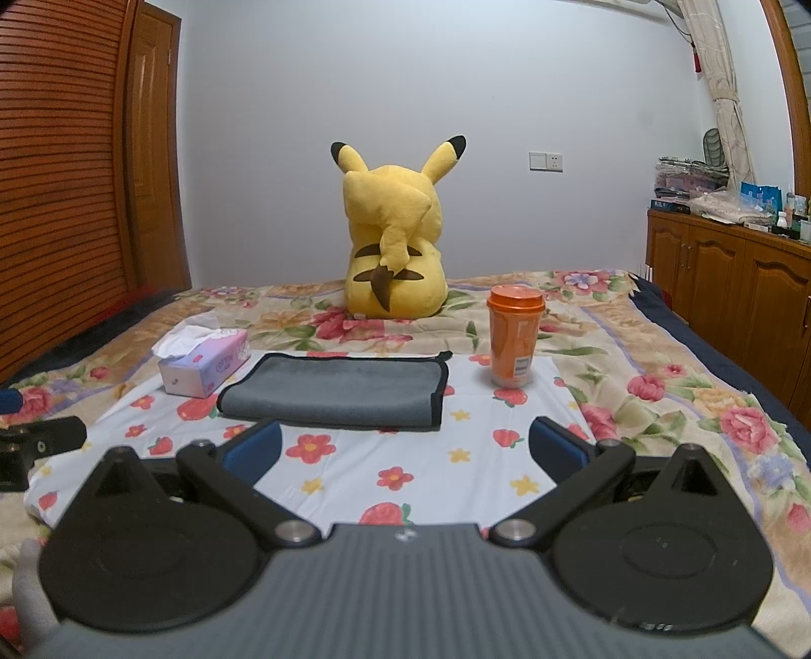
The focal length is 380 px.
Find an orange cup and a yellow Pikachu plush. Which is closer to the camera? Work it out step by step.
Orange cup: pixel (516, 307), depth: about 47.6 cm
Yellow Pikachu plush: pixel (395, 278), depth: about 81.2 cm
Depths: 47.6 < 81.2
Closer: orange cup
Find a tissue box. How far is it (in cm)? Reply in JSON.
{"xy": [195, 374], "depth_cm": 49.2}
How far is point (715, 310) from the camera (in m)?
1.134
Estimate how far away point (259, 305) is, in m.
1.011
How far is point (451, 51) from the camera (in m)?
1.446
